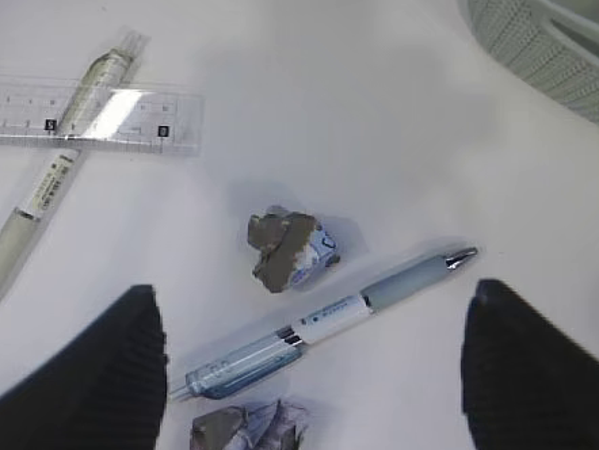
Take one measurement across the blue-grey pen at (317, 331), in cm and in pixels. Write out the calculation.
Physical size: about 14.5 cm
Endpoints: (174, 401), (476, 255)
Size in pixels = sqrt((476 - 174)^2 + (401 - 255)^2) = 335 px
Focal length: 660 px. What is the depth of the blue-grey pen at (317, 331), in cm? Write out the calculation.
Distance = focal length * physical size / size in pixels = 660 * 14.5 / 335 = 28.6 cm
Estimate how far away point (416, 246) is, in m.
0.304
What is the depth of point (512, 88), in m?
0.318
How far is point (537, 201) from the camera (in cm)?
30.9
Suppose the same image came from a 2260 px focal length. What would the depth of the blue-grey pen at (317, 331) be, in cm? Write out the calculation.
Distance = focal length * physical size / size in pixels = 2260 * 14.5 / 335 = 97.8 cm
